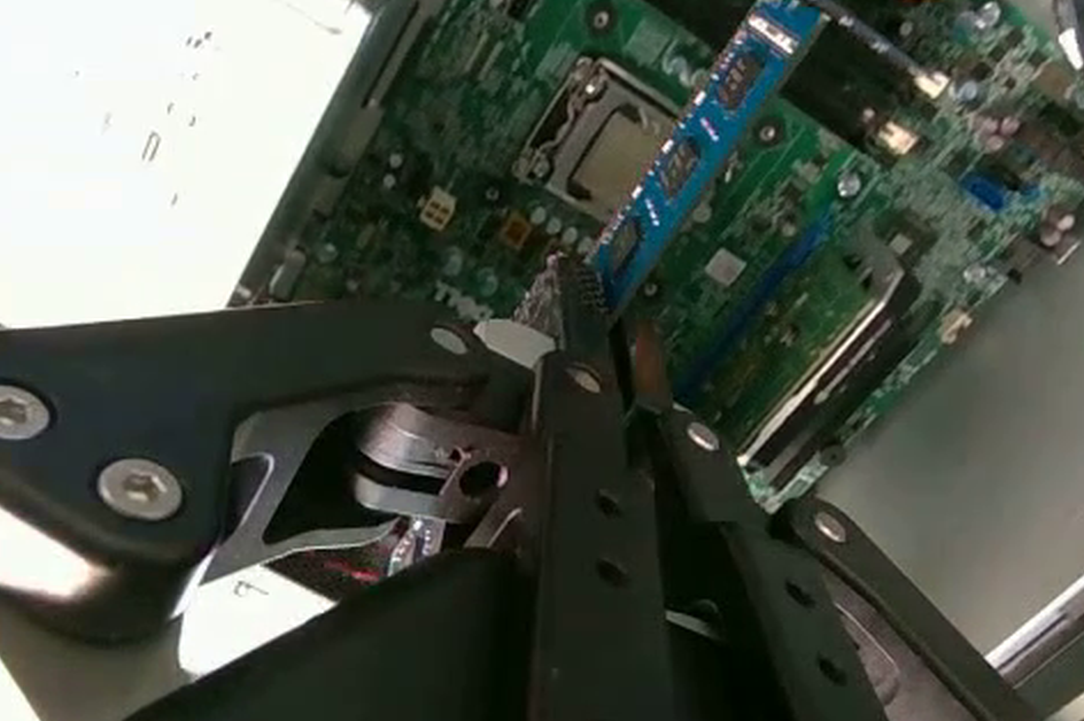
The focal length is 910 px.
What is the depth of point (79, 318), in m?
0.22
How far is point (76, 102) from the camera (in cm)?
19.8
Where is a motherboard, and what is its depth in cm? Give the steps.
Position in the image: (885, 196)
Endpoints: (434, 14), (967, 329)
Apparent span = √((967 − 434)² + (329 − 14)²) = 619 px
Real span ≈ 24.4 cm
Distance from the camera = focal length × real span / apparent span = 910 × 24.4 / 619 = 35.9 cm
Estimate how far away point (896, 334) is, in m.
0.37
